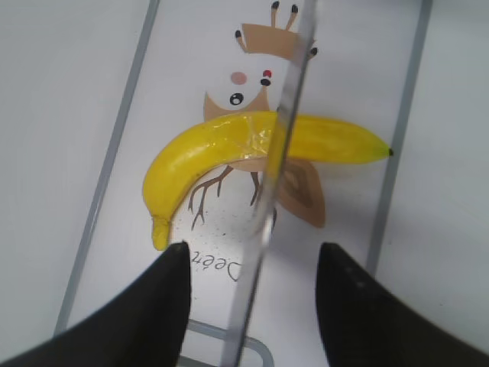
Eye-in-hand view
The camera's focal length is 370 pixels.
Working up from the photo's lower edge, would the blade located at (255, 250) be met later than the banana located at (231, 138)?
no
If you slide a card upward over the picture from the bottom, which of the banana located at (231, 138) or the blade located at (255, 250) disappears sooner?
the blade
